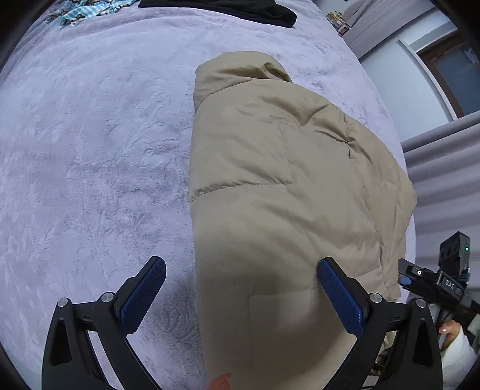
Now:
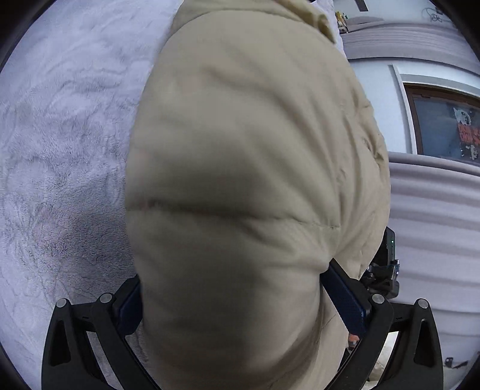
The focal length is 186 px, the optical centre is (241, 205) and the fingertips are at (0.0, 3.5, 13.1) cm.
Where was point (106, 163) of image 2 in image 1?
[181, 188]
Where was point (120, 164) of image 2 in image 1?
[189, 188]
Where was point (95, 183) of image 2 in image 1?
[176, 200]
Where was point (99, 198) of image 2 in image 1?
[180, 208]
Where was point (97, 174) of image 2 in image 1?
[176, 195]
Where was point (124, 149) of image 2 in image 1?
[191, 180]
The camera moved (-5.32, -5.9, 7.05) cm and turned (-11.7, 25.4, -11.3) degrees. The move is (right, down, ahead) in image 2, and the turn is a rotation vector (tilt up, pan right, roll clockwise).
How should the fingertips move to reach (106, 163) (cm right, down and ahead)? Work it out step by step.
In image 1: (181, 188)
Lens distortion: too large to triangulate
Depth ≈ 11.8 cm
Right of the camera ≈ -10.9 cm
Down from the camera ≈ -3.4 cm
From the fingertips = (right, down, depth) − fingertips = (-10.9, -3.4, 11.8) − (0.0, 3.5, 13.1) = (-10.9, -6.9, -1.3) cm
Would closing now pinch that exact spot? no
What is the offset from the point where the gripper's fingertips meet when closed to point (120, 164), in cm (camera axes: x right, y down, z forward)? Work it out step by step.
In image 1: (189, 188)
Lens distortion: too large to triangulate
Depth ≈ 12.7 cm
Right of the camera ≈ -10.0 cm
Down from the camera ≈ -3.4 cm
From the fingertips = (right, down, depth) − fingertips = (-10.0, -3.4, 12.7) − (0.0, 3.5, 13.1) = (-10.0, -6.9, -0.4) cm
Would closing now pinch that exact spot? no
